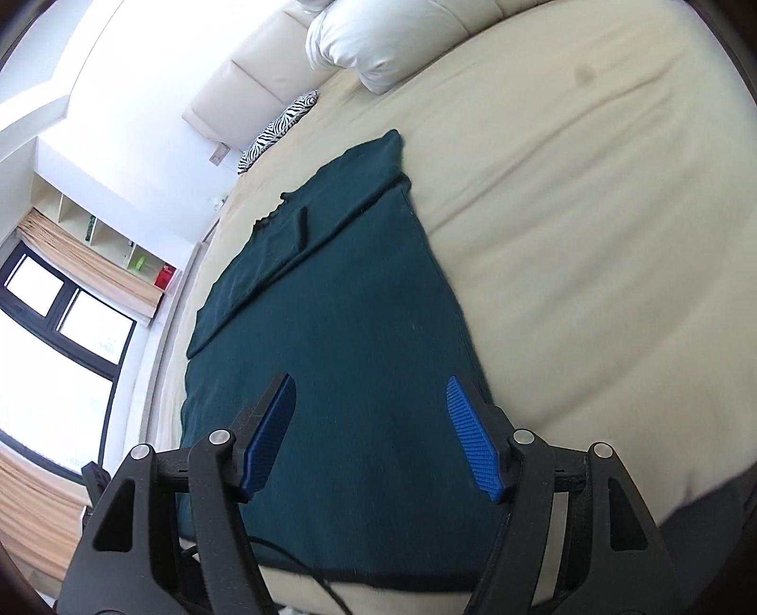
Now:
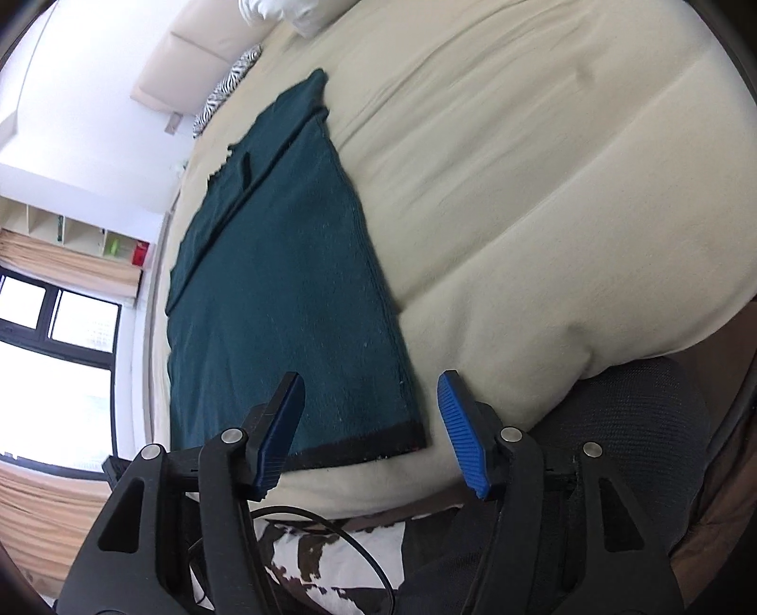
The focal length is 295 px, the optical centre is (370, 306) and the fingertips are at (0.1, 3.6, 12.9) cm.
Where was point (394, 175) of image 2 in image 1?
[507, 283]
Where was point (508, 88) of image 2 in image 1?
[630, 205]
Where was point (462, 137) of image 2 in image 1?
[587, 256]
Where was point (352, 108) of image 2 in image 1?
[445, 186]
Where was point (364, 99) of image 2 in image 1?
[461, 179]
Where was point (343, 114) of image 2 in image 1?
[432, 191]
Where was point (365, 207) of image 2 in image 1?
[469, 316]
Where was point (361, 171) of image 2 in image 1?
[462, 268]
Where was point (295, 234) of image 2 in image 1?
[371, 326]
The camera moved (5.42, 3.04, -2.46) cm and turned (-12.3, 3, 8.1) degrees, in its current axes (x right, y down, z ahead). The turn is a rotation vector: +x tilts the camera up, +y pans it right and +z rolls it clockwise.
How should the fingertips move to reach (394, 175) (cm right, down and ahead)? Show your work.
Match in image 1: (507, 283)
Lens distortion: too large to triangulate
Estimated depth ≈ 19.0 cm
Right of the camera ≈ 1.7 cm
Down from the camera ≈ -9.2 cm
Offset = (right, down, depth) - fingertips = (1.7, -9.2, 19.0) - (0.1, 3.6, 12.9) = (1.6, -12.8, 6.1) cm
Would the fingertips close on that exact spot? no
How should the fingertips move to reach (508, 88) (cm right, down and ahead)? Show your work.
Match in image 1: (630, 205)
Lens distortion: too large to triangulate
Estimated depth ≈ 13.4 cm
Right of the camera ≈ 8.9 cm
Down from the camera ≈ -14.0 cm
Offset = (right, down, depth) - fingertips = (8.9, -14.0, 13.4) - (0.1, 3.6, 12.9) = (8.8, -17.6, 0.5) cm
Would the fingertips close on that exact spot? no
